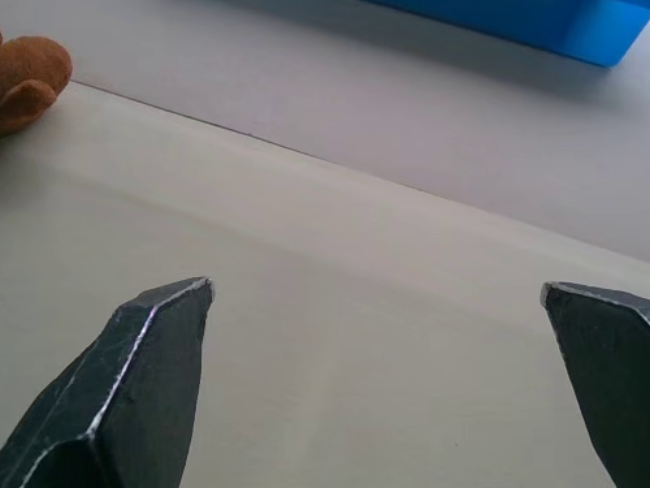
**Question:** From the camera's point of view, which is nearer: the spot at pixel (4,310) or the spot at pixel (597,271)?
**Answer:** The spot at pixel (4,310) is the nearer one.

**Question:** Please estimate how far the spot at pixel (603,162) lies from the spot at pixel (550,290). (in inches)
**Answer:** They're about 8.4 inches apart.

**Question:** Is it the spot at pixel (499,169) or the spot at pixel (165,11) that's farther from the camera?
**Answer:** The spot at pixel (165,11), it's more distant.

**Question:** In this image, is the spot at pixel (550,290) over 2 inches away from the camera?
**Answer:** Yes.

